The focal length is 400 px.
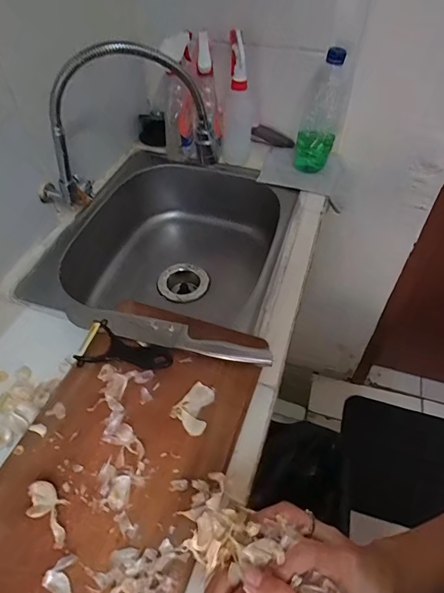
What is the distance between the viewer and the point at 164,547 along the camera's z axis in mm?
375

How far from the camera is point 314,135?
2.568 ft

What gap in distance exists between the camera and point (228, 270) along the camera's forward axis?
0.955 meters

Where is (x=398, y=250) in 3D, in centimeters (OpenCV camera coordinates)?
(49.9, -13.0, 113.1)

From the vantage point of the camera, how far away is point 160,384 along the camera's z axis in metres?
0.488

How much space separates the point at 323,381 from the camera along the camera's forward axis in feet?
5.022

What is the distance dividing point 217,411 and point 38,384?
24.0cm

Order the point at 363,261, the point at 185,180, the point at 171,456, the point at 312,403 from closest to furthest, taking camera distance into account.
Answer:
1. the point at 171,456
2. the point at 185,180
3. the point at 363,261
4. the point at 312,403

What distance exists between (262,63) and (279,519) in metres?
0.853

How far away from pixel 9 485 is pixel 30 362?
170 mm

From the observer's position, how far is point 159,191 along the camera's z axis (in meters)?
0.900

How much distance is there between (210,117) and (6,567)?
2.599ft

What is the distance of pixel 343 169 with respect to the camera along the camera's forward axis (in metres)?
0.845

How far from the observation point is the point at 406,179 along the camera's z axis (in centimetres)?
89.1

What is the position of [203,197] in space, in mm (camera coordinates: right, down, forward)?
(-42, -221, 898)

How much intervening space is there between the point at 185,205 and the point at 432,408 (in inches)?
47.81

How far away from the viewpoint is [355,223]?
3.342ft

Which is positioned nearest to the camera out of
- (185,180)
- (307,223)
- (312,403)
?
(307,223)

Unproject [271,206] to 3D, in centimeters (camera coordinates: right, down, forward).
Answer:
(10.4, -18.9, 84.4)

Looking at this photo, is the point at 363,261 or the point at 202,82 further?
the point at 363,261

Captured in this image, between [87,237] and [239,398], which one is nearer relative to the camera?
[239,398]

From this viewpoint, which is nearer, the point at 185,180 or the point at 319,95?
the point at 319,95

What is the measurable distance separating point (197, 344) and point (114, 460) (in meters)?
0.167
